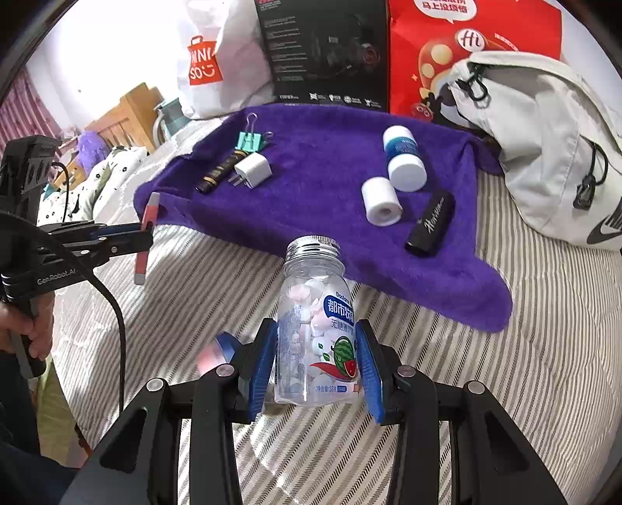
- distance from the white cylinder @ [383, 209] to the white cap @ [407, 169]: 2 inches
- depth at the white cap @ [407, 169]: 7 inches
